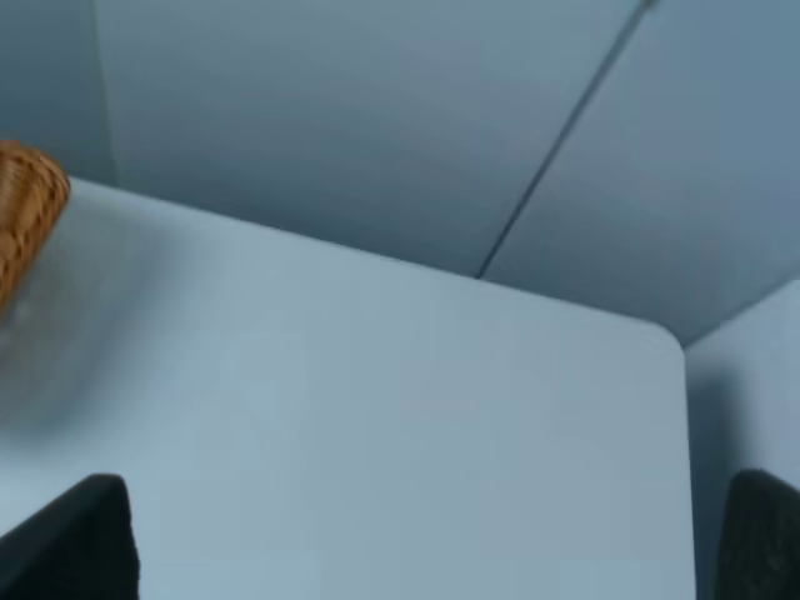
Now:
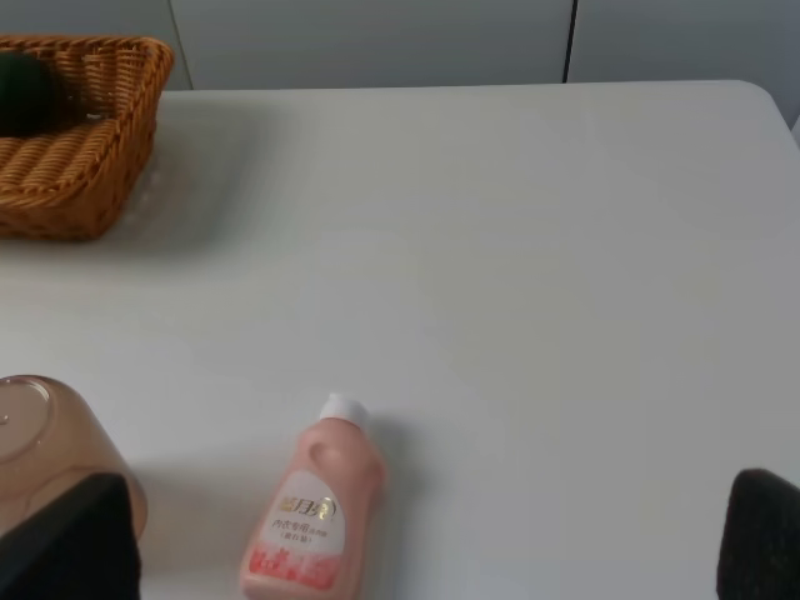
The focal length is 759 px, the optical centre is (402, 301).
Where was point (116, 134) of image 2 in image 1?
out of view
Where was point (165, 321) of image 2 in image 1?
hidden
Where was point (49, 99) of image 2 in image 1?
out of view
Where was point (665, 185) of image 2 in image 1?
[549, 466]
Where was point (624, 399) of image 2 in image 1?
out of view
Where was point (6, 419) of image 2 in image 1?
out of view
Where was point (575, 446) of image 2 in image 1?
out of view
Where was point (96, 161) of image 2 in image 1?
out of view
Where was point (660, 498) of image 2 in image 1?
out of view
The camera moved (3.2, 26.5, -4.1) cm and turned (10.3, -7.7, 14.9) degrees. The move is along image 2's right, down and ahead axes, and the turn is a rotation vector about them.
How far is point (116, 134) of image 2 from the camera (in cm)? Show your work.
In image 1: out of view, so can't triangulate
Depth by eye ≈ 50.9 cm
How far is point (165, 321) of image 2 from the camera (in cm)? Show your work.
In image 1: hidden, so can't triangulate
Depth by eye ≈ 48.3 cm
